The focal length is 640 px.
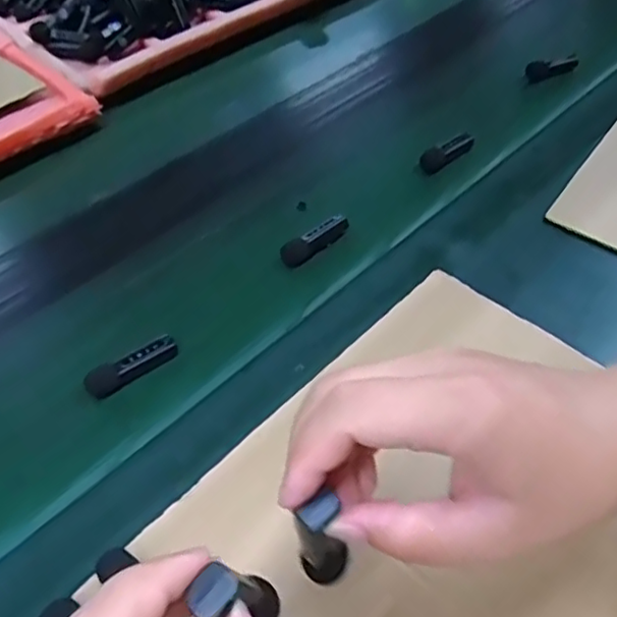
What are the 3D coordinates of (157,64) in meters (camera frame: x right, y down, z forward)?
(-0.170, -0.274, 0.719)

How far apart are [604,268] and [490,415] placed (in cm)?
35.5

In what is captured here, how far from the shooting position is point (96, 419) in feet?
1.528

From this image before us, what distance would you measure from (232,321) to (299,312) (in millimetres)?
56

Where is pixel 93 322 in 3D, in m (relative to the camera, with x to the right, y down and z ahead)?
(-0.222, 0.014, 0.661)

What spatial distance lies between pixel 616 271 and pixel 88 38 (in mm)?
604

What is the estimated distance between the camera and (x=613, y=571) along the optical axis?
1.054 feet

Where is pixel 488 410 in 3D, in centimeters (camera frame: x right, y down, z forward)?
(5.7, 3.2, 20.2)

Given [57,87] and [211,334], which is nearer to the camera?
[211,334]

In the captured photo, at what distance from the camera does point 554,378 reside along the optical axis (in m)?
0.229

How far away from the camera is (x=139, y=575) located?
6.96 inches

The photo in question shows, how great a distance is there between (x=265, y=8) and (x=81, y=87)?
0.258 meters

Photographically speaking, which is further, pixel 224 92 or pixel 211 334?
pixel 224 92

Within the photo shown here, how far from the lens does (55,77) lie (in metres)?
0.673

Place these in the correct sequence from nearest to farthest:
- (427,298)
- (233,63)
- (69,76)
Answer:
(427,298), (69,76), (233,63)

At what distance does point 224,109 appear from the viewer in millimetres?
796

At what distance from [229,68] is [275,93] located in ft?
0.230

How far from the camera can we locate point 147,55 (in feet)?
2.339

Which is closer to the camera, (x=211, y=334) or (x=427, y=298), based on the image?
(x=427, y=298)

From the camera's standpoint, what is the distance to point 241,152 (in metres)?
0.819

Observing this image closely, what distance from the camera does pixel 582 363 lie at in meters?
0.419

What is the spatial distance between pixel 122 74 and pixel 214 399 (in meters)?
0.430

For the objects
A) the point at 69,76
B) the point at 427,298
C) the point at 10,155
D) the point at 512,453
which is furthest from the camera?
the point at 69,76
